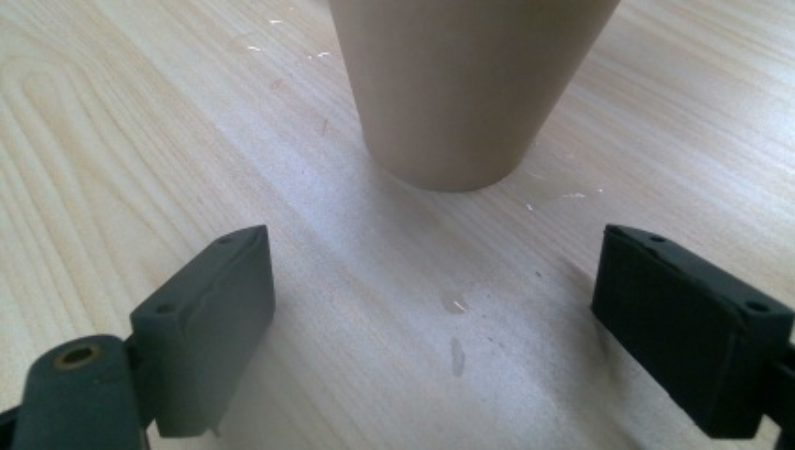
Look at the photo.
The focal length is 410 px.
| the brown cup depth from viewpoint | 0.082 m |
